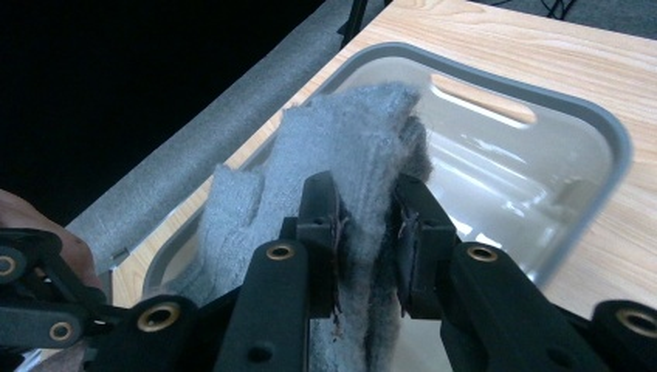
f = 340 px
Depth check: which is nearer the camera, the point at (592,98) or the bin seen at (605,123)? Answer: The bin seen at (605,123).
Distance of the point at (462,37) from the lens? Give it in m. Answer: 0.361 m.
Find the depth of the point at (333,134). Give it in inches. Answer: 4.5 in.
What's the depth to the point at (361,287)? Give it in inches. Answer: 3.4 in.
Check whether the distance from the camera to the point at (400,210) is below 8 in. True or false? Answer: True.
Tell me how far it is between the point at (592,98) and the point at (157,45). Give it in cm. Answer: 114.3 cm.
